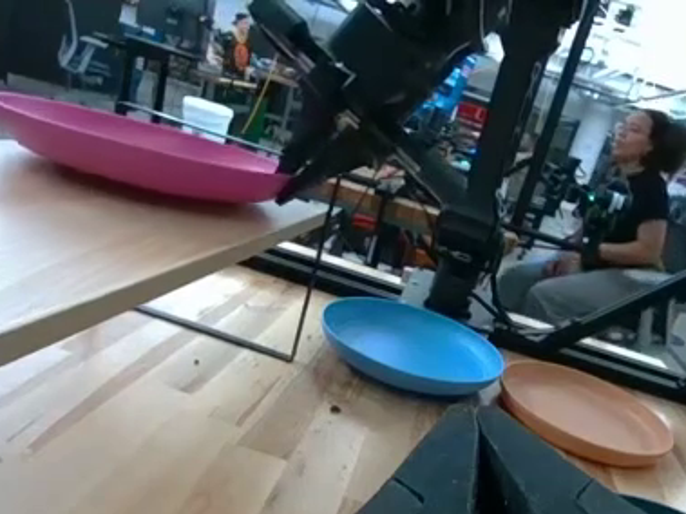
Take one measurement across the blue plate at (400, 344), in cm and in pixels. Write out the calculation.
Actual span ≈ 19.0 cm
Opposite edges: (323, 319), (497, 377)
Span in pixels = sqrt((497 - 323)^2 + (377 - 319)^2) = 183 px
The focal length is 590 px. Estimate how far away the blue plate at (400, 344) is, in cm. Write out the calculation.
Depth = focal length * actual span / span in pixels = 590 * 19.0 / 183 = 61.3 cm
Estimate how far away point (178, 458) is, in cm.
37.7
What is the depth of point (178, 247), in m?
0.30
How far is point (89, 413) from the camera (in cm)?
39.1
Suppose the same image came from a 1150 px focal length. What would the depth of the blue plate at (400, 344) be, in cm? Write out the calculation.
Depth = focal length * actual span / span in pixels = 1150 * 19.0 / 183 = 119.4 cm
